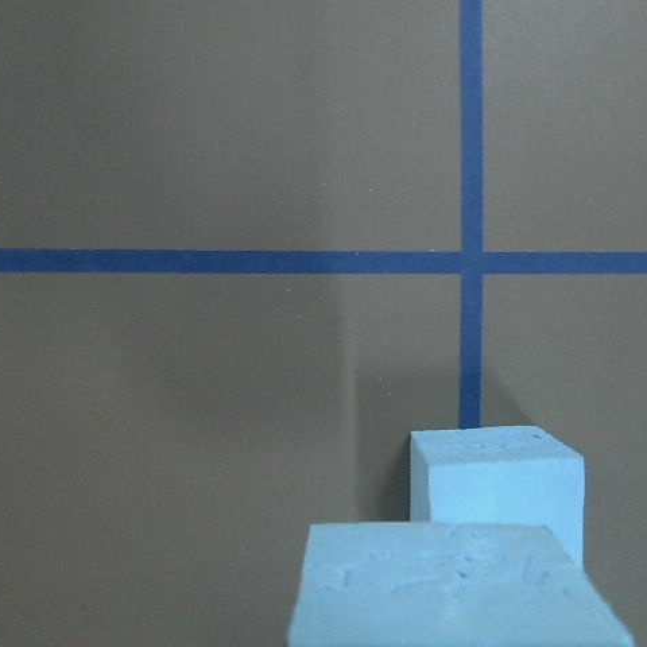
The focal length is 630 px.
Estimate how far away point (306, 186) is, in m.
0.272
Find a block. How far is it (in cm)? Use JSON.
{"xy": [383, 585], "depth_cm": 13.7}
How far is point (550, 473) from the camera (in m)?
0.225
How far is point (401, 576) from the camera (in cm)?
14.1
